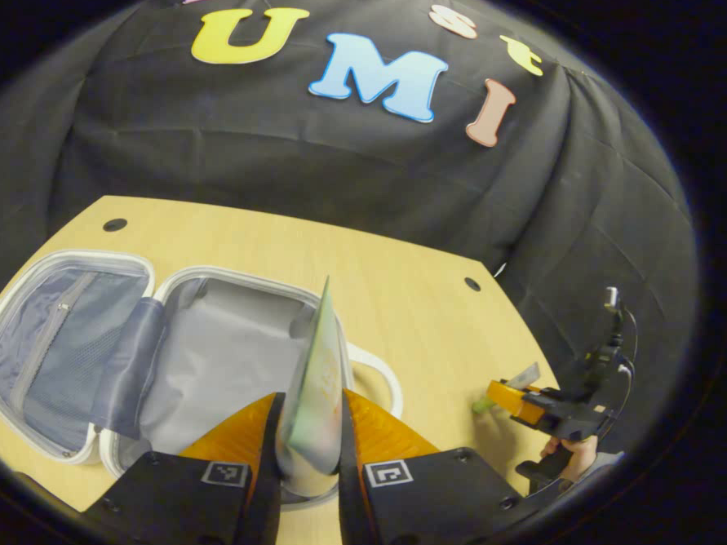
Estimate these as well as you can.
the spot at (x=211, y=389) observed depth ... 242 millimeters
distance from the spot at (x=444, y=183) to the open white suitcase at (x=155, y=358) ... 973 millimeters
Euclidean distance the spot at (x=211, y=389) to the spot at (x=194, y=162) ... 862 millimeters
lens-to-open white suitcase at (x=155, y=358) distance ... 221 millimeters
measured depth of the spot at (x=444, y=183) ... 870 millimeters
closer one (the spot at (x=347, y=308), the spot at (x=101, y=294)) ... The spot at (x=101, y=294)
